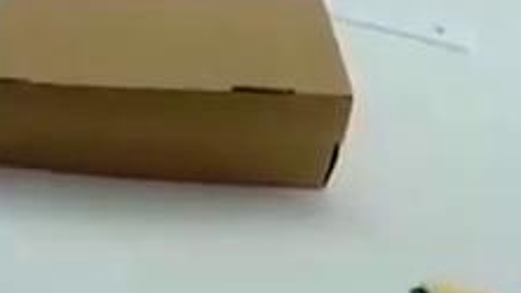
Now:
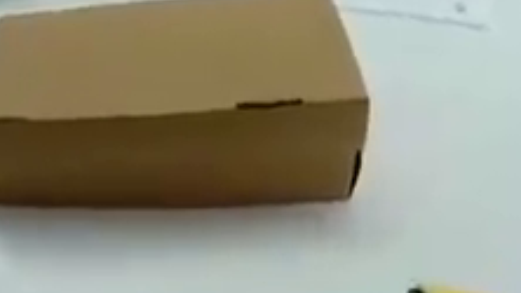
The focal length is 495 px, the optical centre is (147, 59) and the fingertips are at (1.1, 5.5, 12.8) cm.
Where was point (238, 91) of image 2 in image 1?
[233, 76]
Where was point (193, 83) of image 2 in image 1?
[191, 64]
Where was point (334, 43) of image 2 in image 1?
[324, 44]
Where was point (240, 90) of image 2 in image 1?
[235, 75]
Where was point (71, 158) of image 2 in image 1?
[70, 123]
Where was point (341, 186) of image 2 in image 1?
[317, 175]
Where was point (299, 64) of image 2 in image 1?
[290, 59]
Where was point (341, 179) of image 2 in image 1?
[318, 168]
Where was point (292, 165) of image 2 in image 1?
[275, 150]
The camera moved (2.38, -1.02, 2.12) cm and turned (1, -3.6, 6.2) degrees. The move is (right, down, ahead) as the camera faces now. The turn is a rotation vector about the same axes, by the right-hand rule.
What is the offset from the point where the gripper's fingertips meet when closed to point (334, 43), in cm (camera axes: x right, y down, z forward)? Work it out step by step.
In image 1: (324, 44)
Lens distortion: small
With the camera's turn undone = (324, 44) rotated by (-1, 3.6, -6.2) degrees = (357, 31)
Shift in x = 357 - 334 = 23 px
Pixels from centre = 357 - 147 = 210 px
Depth = (focal length × move right - pixels from centre × move ahead) / shift = (495 × 2.38 - 210 × 2.12) / 23 = (1178.1 - 445.2) / 23 = 732.9 / 23 = 31.9 cm
Right of the camera ≈ 12.7 cm
Down from the camera ≈ -1.1 cm
From the fingertips = (right, down, depth) - fingertips = (12.7, -1.1, 31.9) - (1.1, 5.5, 12.8) = (11.6, -6.6, 19.1) cm
Would closing now pinch that exact spot? no
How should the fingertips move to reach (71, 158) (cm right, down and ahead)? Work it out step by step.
In image 1: (70, 123)
Lens distortion: small
With the camera's turn undone = (70, 123) rotated by (-1, 3.6, -6.2) degrees = (109, 138)
Shift in x = 109 - 71 = 38 px
Pixels from centre = 109 - 147 = -38 px
Depth = (focal length × move right - pixels from centre × move ahead) / shift = (495 × 2.38 - (-38) × 2.12) / 38 = (1178.1 - (-80.56)) / 38 = 1258.66 / 38 = 33.1 cm
Right of the camera ≈ -5.2 cm
Down from the camera ≈ 6.8 cm
From the fingertips = (right, down, depth) - fingertips = (-5.2, 6.8, 33.1) - (1.1, 5.5, 12.8) = (-6.3, 1.3, 20.3) cm
Would closing now pinch that exact spot? no
